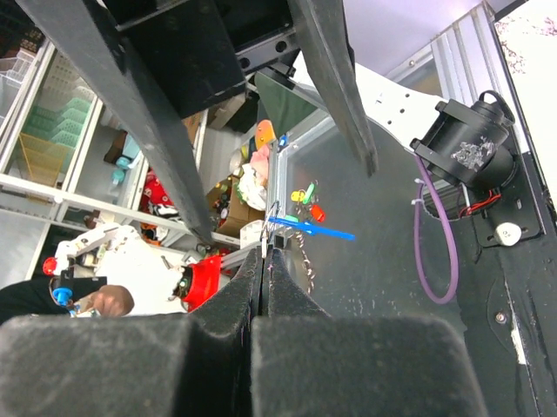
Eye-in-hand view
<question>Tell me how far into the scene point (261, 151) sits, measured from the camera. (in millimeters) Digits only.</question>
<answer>2100</answer>
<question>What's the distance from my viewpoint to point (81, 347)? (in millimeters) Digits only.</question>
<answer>32</answer>
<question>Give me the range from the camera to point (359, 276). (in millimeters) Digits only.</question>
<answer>587</answer>
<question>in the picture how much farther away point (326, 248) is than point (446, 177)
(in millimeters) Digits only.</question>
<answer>296</answer>
